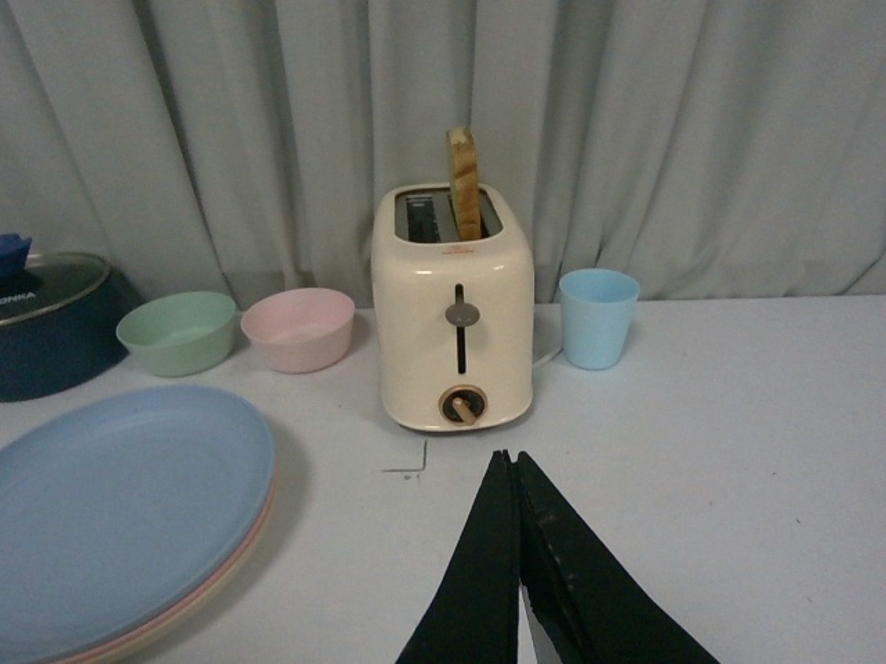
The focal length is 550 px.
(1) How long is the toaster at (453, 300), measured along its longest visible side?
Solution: approximately 19.9 centimetres
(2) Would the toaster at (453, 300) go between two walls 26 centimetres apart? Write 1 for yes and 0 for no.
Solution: 1
